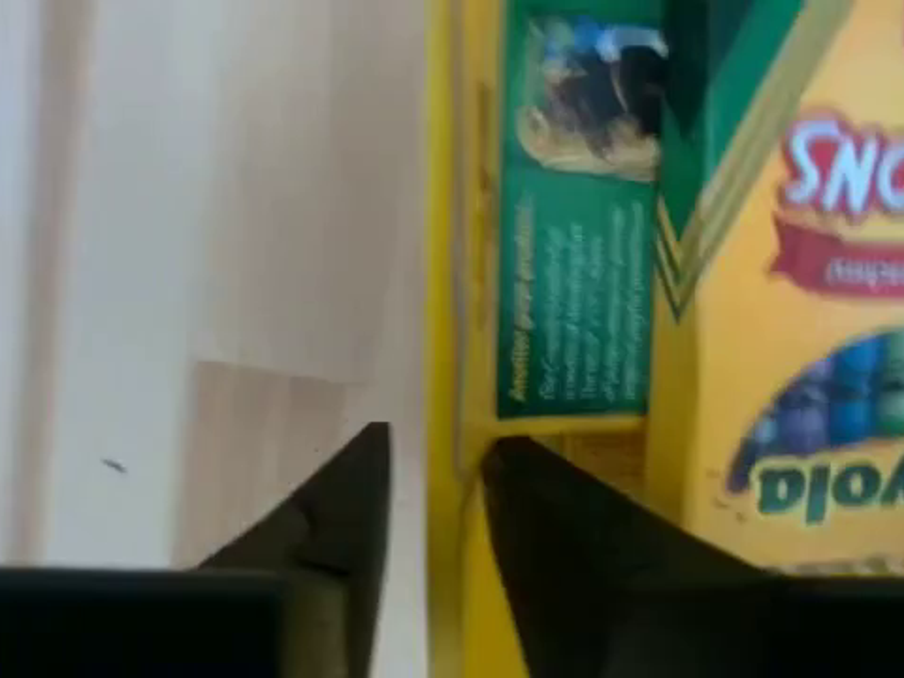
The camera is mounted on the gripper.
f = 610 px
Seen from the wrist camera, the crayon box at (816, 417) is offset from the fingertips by 5.4 cm right.
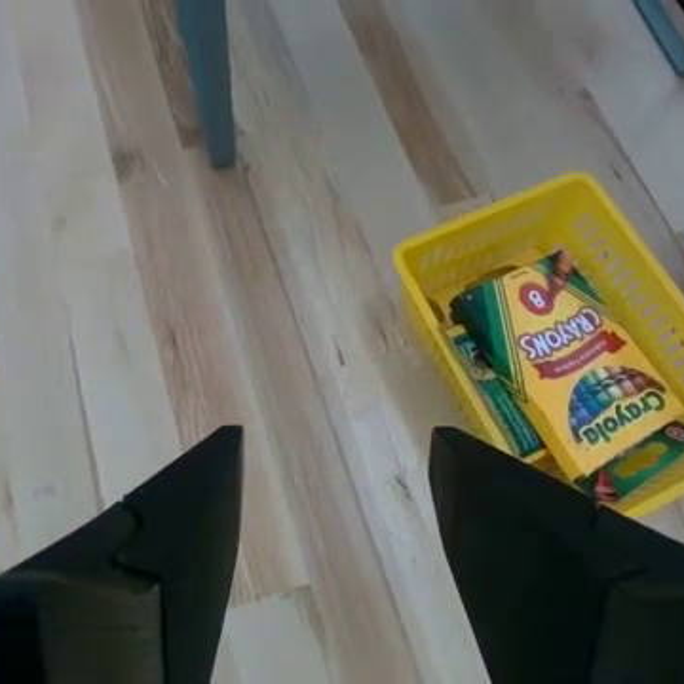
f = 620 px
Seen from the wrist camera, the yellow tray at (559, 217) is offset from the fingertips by 13.6 cm right.
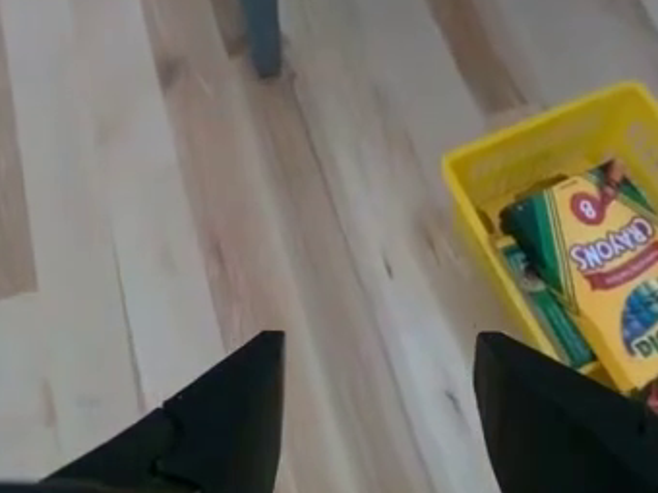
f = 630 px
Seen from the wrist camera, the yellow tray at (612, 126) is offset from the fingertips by 13.9 cm right.
